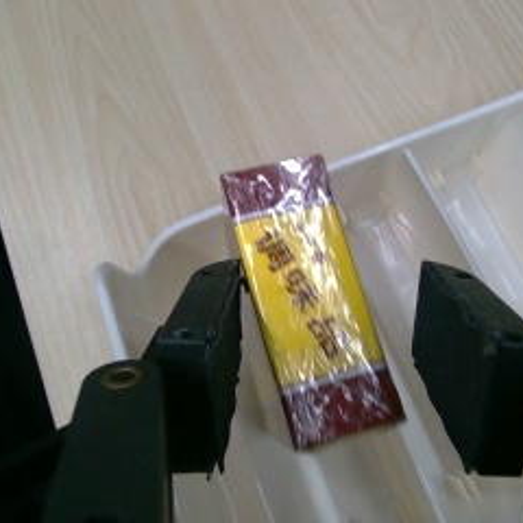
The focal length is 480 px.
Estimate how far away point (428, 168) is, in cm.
21.7
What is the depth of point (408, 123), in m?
0.249
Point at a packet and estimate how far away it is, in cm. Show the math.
Pixel: (338, 397)
Edge pixels: (269, 163), (349, 433)
Size in pixels = sqrt((349 - 269)**2 + (433 - 163)**2) = 282 px
Actual size ~ 6.7 cm
Distance from the camera = focal length * actual size / size in pixels = 480 * 6.7 / 282 = 11.4 cm
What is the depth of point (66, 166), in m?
0.243
